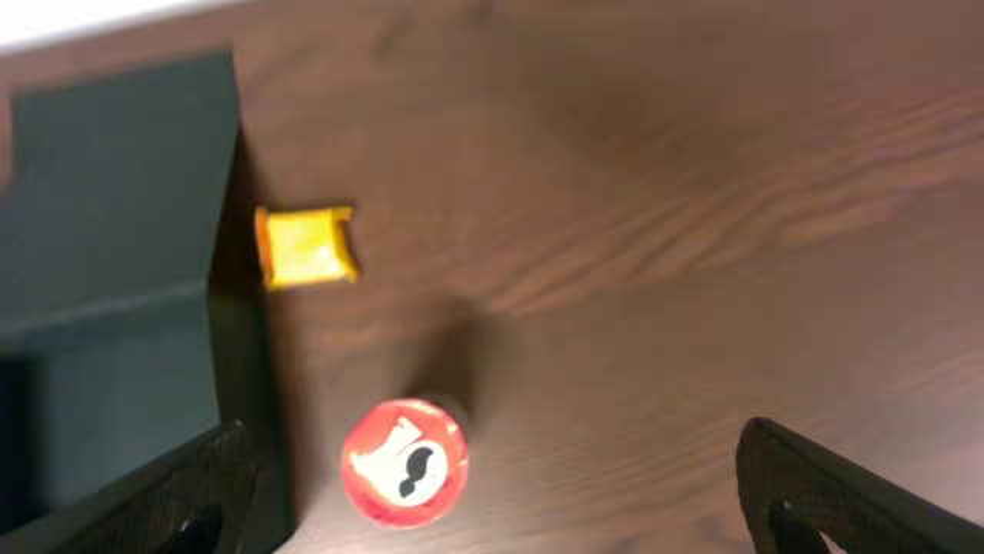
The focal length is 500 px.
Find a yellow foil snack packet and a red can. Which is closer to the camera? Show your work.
Yellow foil snack packet: at (302, 243), depth ≈ 38.4 cm
Red can: at (405, 451), depth ≈ 28.6 cm
Depths: 28.6 < 38.4
Closer: red can
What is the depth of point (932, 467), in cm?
36.9
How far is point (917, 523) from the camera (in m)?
0.058
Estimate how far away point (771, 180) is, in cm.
41.1
